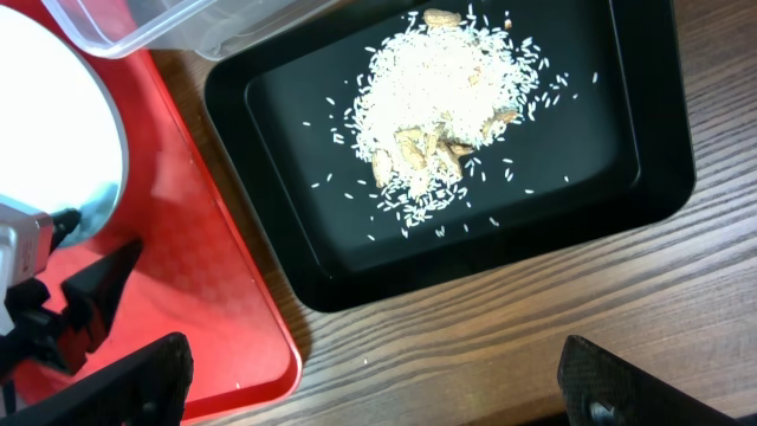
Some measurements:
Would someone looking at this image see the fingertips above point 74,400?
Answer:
yes
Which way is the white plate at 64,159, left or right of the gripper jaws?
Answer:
left
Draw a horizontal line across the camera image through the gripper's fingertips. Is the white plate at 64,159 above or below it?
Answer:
above
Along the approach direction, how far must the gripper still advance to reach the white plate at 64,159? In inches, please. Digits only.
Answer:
8.3
